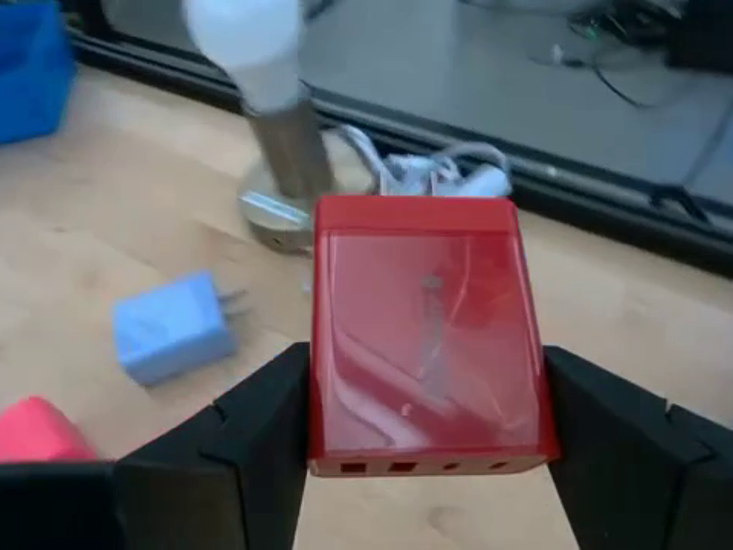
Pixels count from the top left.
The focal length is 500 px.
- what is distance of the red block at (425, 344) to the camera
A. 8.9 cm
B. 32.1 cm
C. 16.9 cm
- A.
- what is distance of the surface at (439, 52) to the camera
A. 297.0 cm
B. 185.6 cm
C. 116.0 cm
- B.
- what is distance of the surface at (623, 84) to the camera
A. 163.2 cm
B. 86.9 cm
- A.
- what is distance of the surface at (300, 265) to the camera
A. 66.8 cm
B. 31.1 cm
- B.
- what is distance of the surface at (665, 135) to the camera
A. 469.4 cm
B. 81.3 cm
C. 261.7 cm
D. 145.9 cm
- D.
